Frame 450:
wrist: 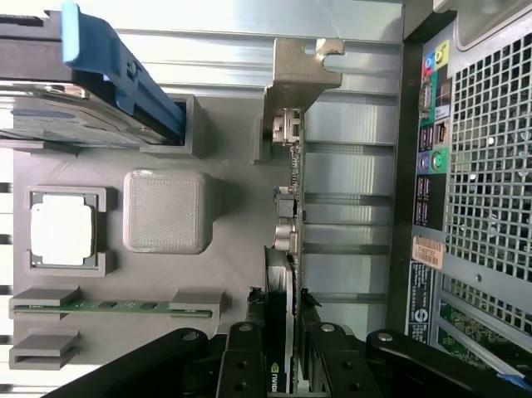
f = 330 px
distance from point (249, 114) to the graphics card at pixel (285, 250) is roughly 13.1 cm
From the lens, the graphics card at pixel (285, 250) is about 15.2 cm away.
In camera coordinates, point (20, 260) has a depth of 24.2 cm.
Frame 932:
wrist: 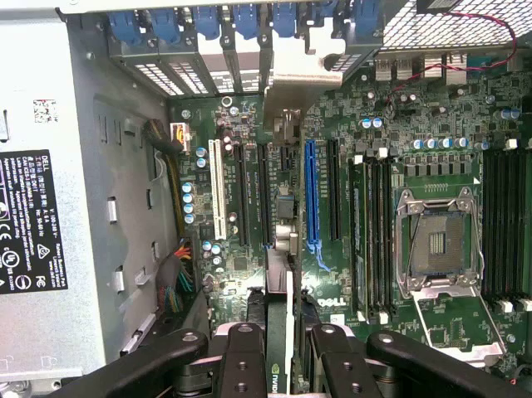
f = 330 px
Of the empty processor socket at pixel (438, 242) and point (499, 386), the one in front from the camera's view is point (499, 386).
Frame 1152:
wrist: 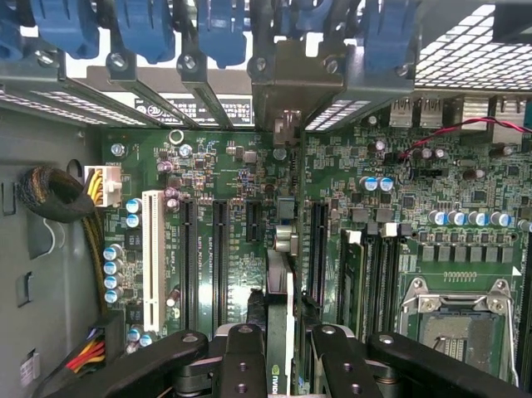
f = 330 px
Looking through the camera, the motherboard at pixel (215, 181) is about 20.4 cm away.
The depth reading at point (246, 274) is 20.9 cm.
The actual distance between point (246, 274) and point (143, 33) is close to 15.7 cm.
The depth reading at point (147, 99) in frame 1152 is 12.1 cm.
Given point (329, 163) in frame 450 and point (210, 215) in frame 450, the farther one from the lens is point (329, 163) in frame 450.
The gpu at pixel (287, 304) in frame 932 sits 12.8 cm from the camera.
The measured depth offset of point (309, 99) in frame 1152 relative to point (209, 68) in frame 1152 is 2.1 cm.
